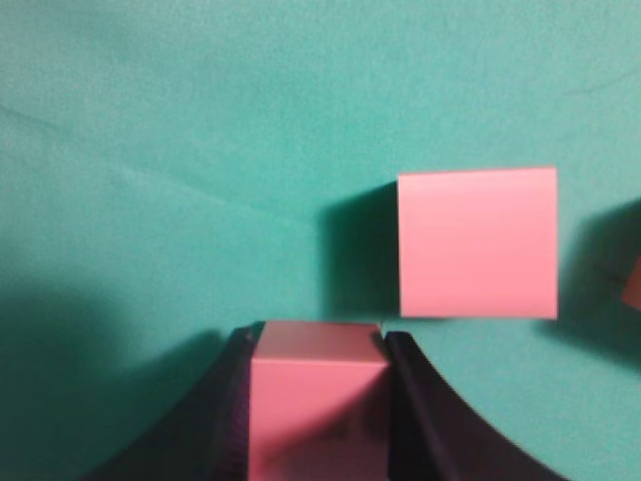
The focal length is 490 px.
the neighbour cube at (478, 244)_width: 31 mm
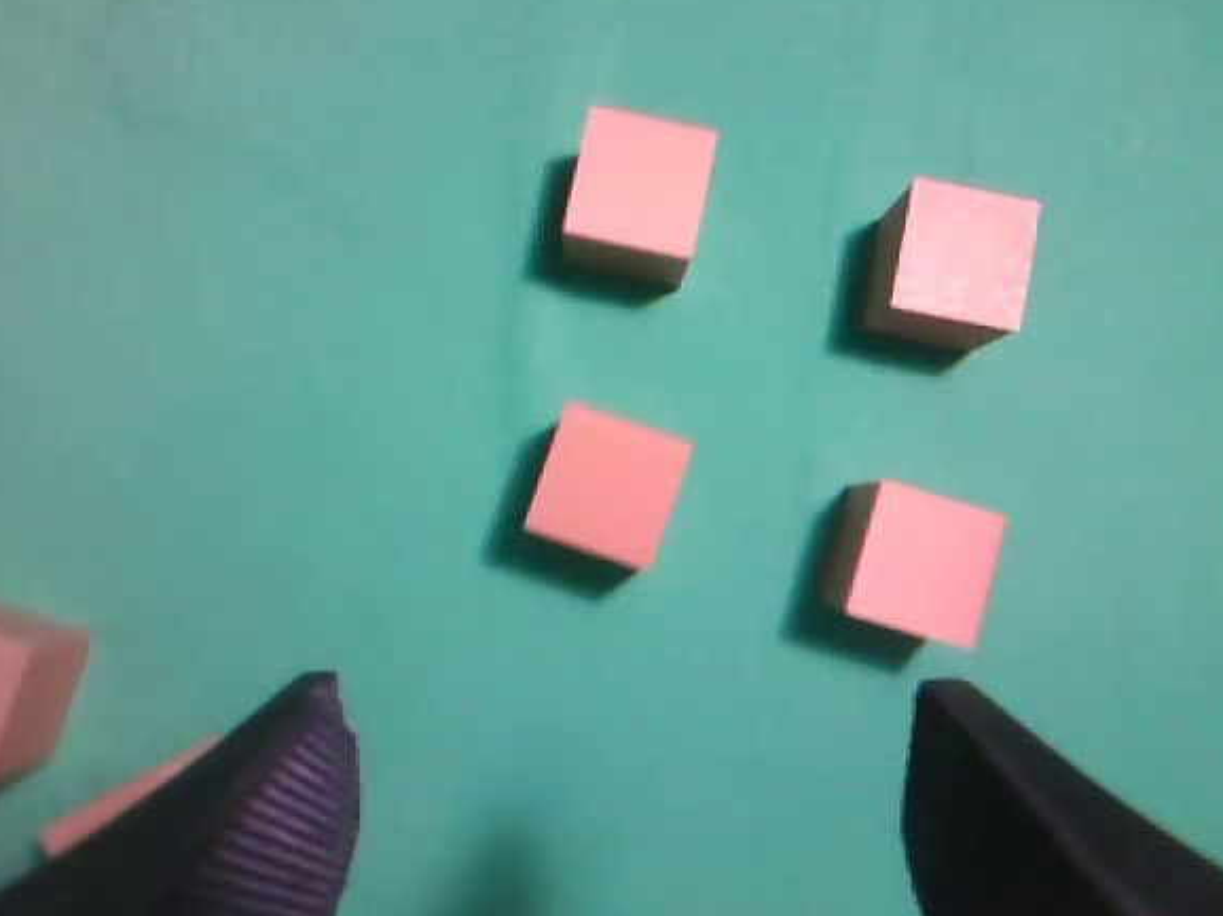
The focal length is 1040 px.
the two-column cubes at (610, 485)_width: 31 mm
